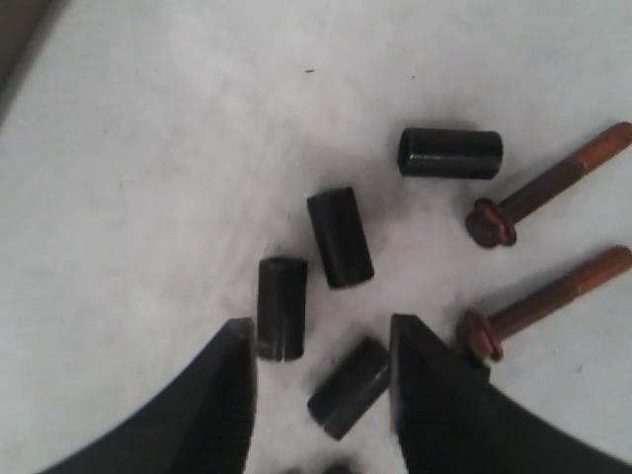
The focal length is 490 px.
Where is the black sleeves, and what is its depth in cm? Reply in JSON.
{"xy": [341, 238], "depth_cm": 17.3}
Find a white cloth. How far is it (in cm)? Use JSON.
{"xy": [149, 148], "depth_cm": 17.9}
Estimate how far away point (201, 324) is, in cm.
18.2
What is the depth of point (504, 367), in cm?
19.6
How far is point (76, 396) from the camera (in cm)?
17.8
